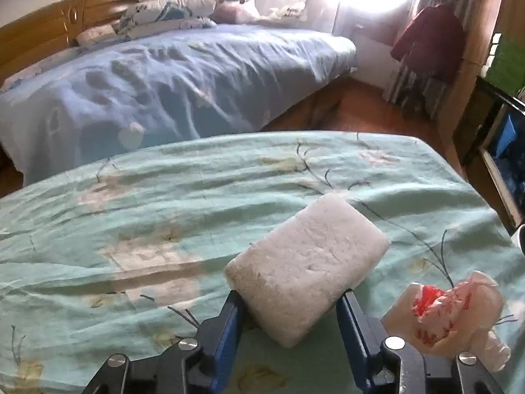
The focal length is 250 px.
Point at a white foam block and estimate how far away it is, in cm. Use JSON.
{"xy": [288, 279], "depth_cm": 10.9}
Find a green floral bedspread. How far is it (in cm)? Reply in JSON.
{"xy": [75, 268], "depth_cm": 11.0}
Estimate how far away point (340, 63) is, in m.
1.008
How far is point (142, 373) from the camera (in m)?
0.061
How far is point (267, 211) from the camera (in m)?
0.162
